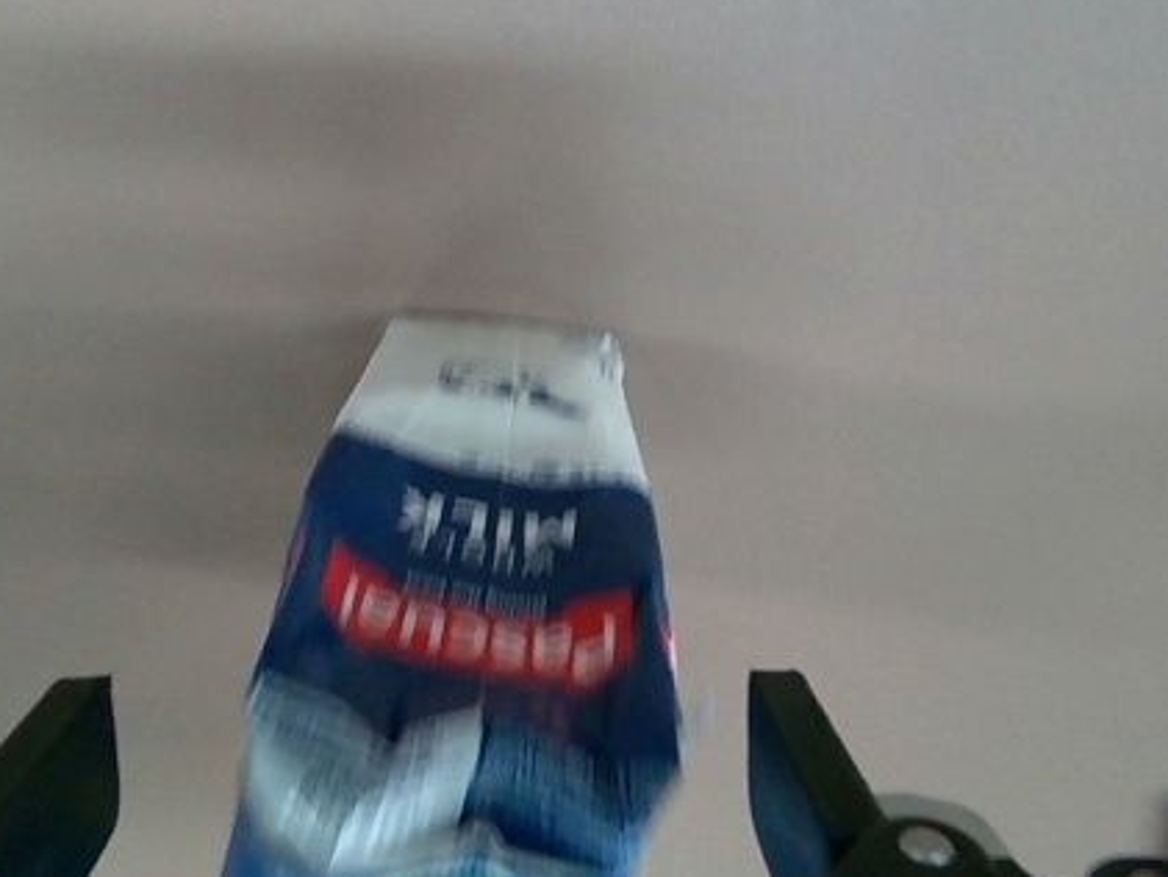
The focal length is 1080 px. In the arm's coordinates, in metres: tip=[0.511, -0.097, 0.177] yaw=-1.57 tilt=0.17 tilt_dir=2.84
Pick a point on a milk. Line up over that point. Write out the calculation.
Milk: at (473, 681)
Spot straight below the gripper: (432, 689)
Gap right in the picture ≈ 0.007 m
Gap up in the picture ≈ 0.003 m
Picture right, in the arm's axes = (cos(yaw), sin(yaw)) = (cos(-1.57), sin(-1.57)) = (0.001, -1.000)
Picture up, in the arm's axes = (-sin(yaw), cos(yaw)) = (1.000, 0.001)
Move = gap right × picture right + gap up × picture up = 0.007 × (0.001, -1.000) + 0.003 × (1.000, 0.001) = (0.003, -0.007) m
New position = tip + move = (0.511, -0.097) + (0.003, -0.007) = (0.514, -0.104) m
Distance to move = √(0.003² + (-0.007)²) = 0.008 m
Lined up already (within 0.02 m)? 0.008 < 0.02, so yes
